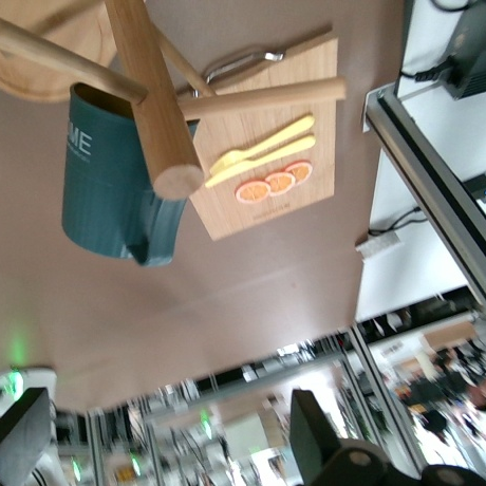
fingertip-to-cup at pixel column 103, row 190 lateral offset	44 mm to the left
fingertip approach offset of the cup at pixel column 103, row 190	83 mm
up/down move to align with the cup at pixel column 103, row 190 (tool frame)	95 mm up
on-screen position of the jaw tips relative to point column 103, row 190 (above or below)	below
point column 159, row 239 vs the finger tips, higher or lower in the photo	higher
